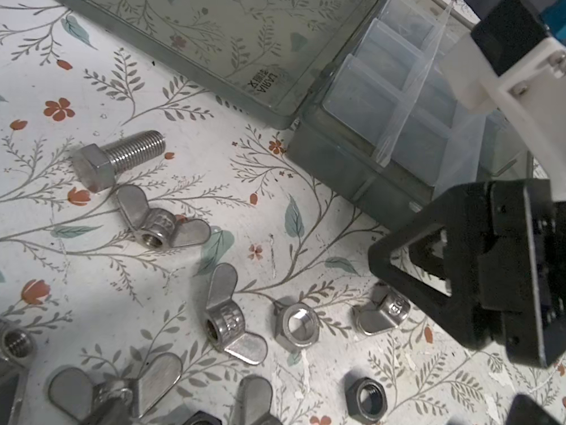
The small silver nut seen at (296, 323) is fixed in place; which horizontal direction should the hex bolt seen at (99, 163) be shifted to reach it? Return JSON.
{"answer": "right"}
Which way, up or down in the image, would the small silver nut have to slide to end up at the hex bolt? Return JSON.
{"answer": "up"}
